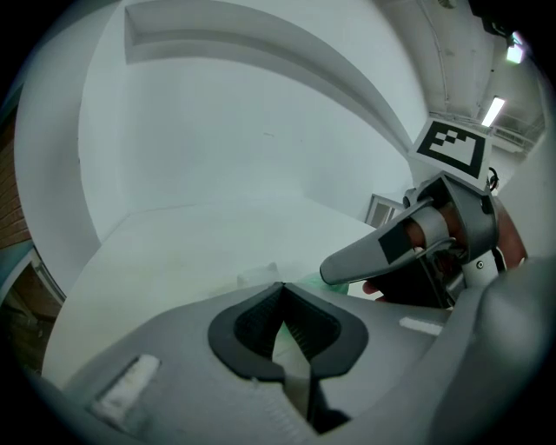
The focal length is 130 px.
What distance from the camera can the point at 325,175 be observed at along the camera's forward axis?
0.732m

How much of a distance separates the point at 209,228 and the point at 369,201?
4.698ft

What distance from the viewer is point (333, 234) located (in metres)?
0.356

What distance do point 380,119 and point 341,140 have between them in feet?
2.267

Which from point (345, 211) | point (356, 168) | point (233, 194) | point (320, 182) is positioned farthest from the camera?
point (345, 211)

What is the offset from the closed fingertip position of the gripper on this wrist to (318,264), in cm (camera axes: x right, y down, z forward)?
(6.7, 3.3, 13.1)

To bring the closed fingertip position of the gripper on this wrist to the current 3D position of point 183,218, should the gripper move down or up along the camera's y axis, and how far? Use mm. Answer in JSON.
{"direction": "up", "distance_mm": 57}

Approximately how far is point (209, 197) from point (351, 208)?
3.451 feet

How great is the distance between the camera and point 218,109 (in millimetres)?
356

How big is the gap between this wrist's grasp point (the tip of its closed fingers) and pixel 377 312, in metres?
0.074

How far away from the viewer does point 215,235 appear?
0.296 metres

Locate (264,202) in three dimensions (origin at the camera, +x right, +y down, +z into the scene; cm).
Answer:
(-6.3, -7.5, 54.0)

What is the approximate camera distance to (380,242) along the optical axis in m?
0.079

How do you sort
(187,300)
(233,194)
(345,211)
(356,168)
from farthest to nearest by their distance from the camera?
(345,211)
(356,168)
(233,194)
(187,300)

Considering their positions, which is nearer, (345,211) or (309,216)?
(309,216)

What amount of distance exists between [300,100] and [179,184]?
2.055 feet

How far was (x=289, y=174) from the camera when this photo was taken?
611 millimetres

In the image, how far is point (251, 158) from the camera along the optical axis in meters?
0.494

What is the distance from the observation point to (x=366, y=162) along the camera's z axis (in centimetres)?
92.0

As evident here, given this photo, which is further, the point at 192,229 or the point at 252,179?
the point at 252,179

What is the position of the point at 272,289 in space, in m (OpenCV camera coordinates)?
(-0.006, 0.054, 0.093)

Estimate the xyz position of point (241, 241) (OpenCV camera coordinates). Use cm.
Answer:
(-8.6, 4.8, 28.9)

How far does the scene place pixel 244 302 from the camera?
7.2 centimetres

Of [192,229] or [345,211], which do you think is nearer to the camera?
[192,229]

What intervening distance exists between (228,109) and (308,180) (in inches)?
19.59

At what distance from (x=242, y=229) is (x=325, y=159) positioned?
622mm

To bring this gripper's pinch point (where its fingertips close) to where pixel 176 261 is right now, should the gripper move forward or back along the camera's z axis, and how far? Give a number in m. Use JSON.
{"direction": "forward", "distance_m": 0.095}
